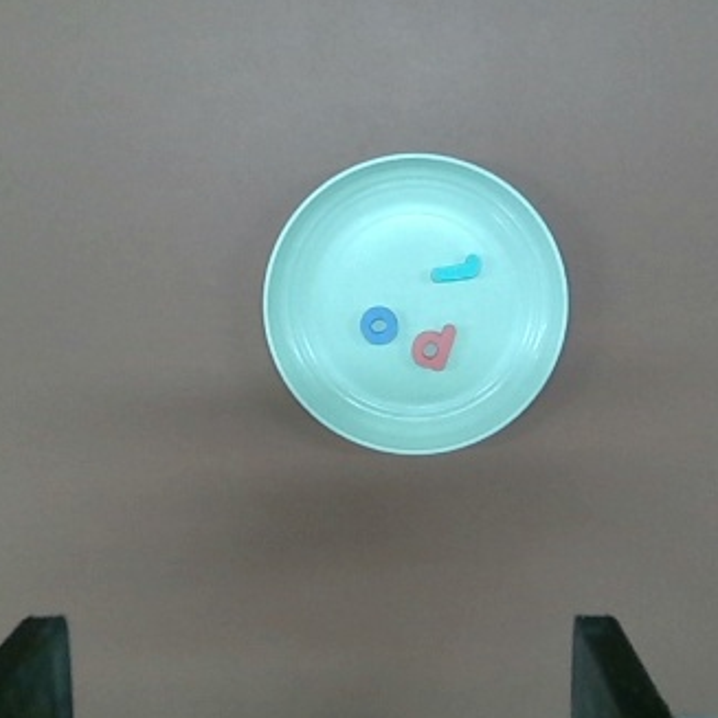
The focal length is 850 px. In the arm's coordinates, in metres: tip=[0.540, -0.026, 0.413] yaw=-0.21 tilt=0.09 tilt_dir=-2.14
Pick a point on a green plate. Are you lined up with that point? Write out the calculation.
Green plate: pixel (418, 275)
Spot straight below the gripper: (381, 300)
Gap right in the image ≈ 0.024 m
Gap up in the image ≈ 0.016 m
Image right, in the arm's axes = (cos(yaw), sin(yaw)) = (cos(-0.21), sin(-0.21)) = (0.978, -0.208)
Image up, in the arm's axes = (-sin(yaw), cos(yaw)) = (0.208, 0.978)
Move = gap right × image right + gap up × image up = 0.024 × (0.978, -0.208) + 0.016 × (0.208, 0.978) = (0.027, 0.011) m
Goal = tip + move = (0.540, -0.026) + (0.027, 0.011) = (0.567, -0.015) m
Distance to move = √(0.027² + 0.011²) = 0.029 m
Lined up (within 0.02 m)? 0.029 ≥ 0.02, so no
